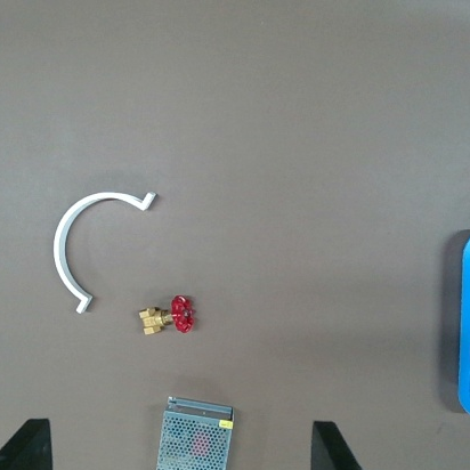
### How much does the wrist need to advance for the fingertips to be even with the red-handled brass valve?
Roughly 17.1 inches

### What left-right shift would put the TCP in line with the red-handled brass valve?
Left: 1.1 inches

